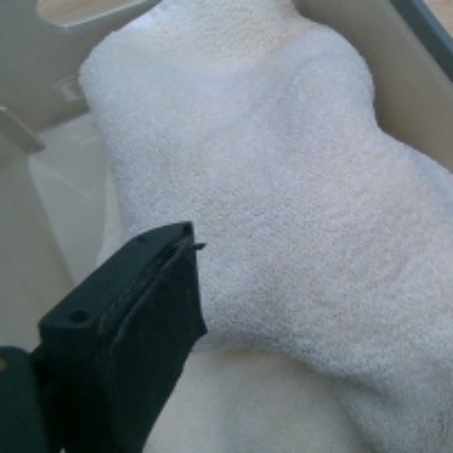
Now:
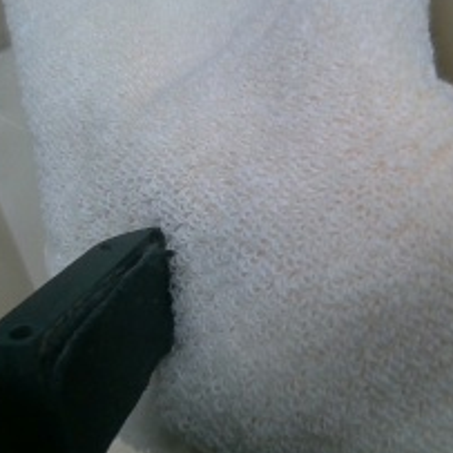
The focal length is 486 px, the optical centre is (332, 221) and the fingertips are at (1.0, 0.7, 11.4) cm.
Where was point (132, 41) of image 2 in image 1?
[188, 103]
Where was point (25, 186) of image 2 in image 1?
[74, 222]
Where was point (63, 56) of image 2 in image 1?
[142, 110]
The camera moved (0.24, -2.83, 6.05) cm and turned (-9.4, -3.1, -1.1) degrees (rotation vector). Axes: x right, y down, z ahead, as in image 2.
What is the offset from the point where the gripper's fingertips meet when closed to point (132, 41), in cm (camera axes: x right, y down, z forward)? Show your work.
Match in image 1: (188, 103)
Lens distortion: small
Corrected for the turn = (188, 103) rotated by (9.4, 3.1, 1.1) degrees = (212, 14)
Disparity in x = 212 - 132 = 80 px
Pixels from centre = 212 - 332 = -120 px
Depth = (focal length * move right - pixels from centre * move ahead) / disparity = (486 * 0.24 - (-120) * 6.05) / 80 = (116.64 - (-726)) / 80 = 842.64 / 80 = 10.5 cm
Right of the camera = (x - centre x) * depth / focal length = (132 - 332) * 10.5 / 486 = -4.3 cm
Down from the camera = (y - centre y) * depth / focal length = (41 - 221) * 10.5 / 486 = -3.9 cm
Offset = (right, down, depth) - fingertips = (-4.3, -3.9, 10.5) - (1.0, 0.7, 11.4) = (-5.3, -4.6, -0.9) cm
Between the fingers? no
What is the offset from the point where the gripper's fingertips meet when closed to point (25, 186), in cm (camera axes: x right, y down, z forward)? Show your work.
Match in image 1: (74, 222)
Lens distortion: small
Corrected for the turn = (74, 222) rotated by (9.4, 3.1, 1.1) degrees = (104, 138)
Disparity in x = 104 - 25 = 79 px
Pixels from centre = 104 - 332 = -228 px
Depth = (focal length * move right - pixels from centre * move ahead) / disparity = (486 * 0.24 - (-228) * 6.05) / 79 = (116.64 - (-1379.4)) / 79 = 1496.04 / 79 = 18.9 cm
Right of the camera = (x - centre x) * depth / focal length = (25 - 332) * 18.9 / 486 = -11.9 cm
Down from the camera = (y - centre y) * depth / focal length = (186 - 221) * 18.9 / 486 = -1.4 cm
Offset = (right, down, depth) - fingertips = (-11.9, -1.4, 18.9) - (1.0, 0.7, 11.4) = (-12.9, -2.1, 7.5) cm
Between the fingers? no
